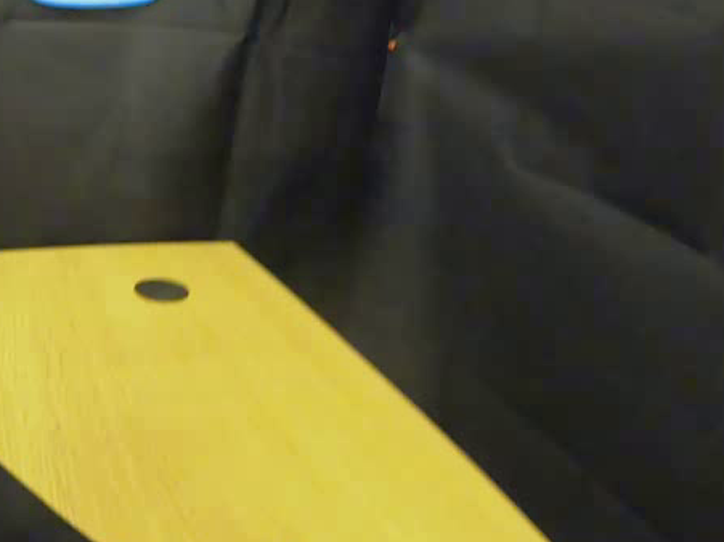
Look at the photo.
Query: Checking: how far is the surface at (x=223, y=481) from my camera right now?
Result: It's roughly 9.8 in from the lens.
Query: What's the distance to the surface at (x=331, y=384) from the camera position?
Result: Estimated at 14.9 in.
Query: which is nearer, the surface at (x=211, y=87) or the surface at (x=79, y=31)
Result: The nearer one is the surface at (x=79, y=31).
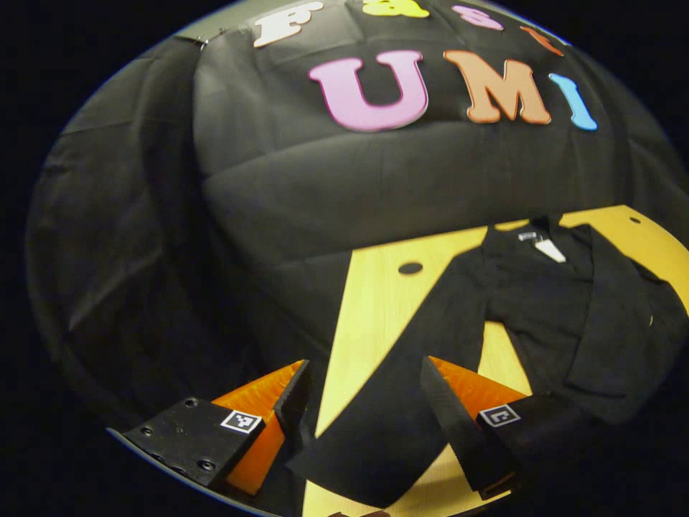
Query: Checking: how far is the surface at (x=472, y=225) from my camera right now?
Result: It's roughly 22.4 in from the lens.
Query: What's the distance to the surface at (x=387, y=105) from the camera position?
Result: Estimated at 17.7 in.
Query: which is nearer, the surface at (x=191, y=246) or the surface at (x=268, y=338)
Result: The nearer one is the surface at (x=191, y=246).
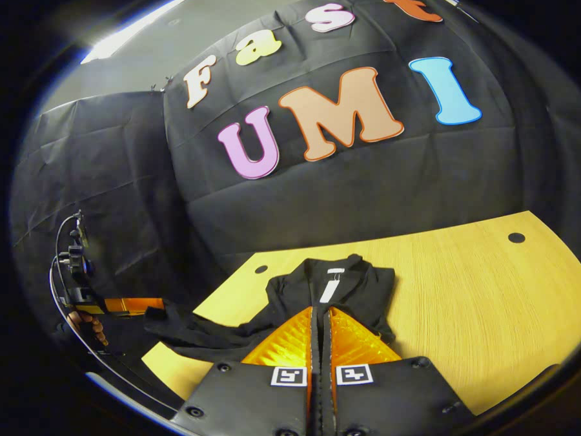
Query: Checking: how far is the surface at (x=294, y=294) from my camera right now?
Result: It's roughly 18.7 in from the lens.
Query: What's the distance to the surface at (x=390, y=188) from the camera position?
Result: Estimated at 24.0 in.
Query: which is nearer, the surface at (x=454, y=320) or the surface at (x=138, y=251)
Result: The nearer one is the surface at (x=454, y=320).
